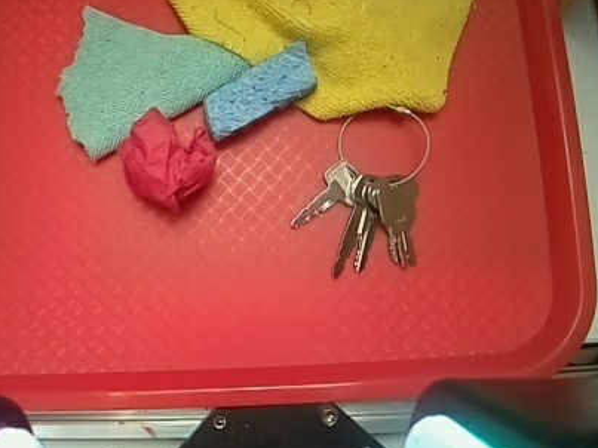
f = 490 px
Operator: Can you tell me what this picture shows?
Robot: A ring of keys, a blue sponge, a crumpled ball of red paper and two pieces of cloth, one yellow and one teal, lie on a red tray.
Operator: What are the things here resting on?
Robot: A red textured tray
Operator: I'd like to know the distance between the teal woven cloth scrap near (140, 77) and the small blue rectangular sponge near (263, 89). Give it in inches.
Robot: 2.9 in
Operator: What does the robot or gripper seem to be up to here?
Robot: It seems to be hovering over the assorted items without holding any, perhaps about to pick one up.
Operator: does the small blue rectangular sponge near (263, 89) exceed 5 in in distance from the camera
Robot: Yep
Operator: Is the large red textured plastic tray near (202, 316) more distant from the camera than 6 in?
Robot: Yep
